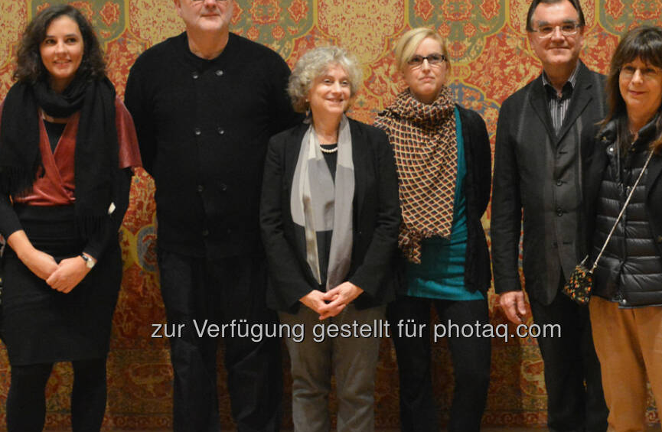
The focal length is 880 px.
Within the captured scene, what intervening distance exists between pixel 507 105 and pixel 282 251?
0.91m

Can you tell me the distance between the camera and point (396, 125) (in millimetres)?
3090

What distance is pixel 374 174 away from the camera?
301cm

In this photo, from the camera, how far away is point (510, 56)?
347cm

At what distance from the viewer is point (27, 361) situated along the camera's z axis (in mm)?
2960

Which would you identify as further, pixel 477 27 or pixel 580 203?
pixel 477 27

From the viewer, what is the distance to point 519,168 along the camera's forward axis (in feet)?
9.56

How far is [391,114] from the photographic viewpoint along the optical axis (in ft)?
10.3

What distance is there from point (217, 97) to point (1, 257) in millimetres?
928

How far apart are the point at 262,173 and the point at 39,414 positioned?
115cm

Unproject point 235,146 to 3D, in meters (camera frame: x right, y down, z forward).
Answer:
(-0.34, -0.24, 3.14)

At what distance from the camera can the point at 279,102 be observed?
10.6 ft

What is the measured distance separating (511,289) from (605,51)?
1136mm

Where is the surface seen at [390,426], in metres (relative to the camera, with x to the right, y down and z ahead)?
(0.24, 0.86, 3.54)

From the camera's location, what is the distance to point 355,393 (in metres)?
3.03

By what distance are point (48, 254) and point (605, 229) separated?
1.82 m

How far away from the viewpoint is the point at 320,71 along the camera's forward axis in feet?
9.81

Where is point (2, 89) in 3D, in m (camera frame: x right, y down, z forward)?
(-1.32, -0.50, 3.63)

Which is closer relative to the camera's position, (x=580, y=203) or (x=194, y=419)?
(x=580, y=203)

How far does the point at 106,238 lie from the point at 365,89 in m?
1.18
